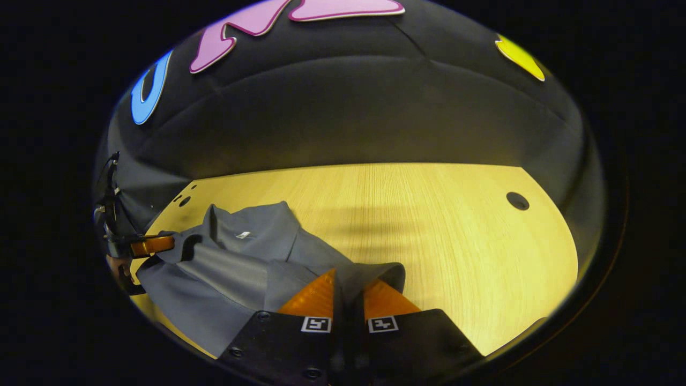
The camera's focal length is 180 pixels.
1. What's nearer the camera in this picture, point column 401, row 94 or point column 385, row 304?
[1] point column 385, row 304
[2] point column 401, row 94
[1]
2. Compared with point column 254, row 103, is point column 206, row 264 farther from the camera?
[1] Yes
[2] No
[2]
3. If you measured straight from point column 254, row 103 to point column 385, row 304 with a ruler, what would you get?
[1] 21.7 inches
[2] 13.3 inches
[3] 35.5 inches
[2]
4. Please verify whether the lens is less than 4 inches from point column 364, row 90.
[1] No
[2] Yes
[1]
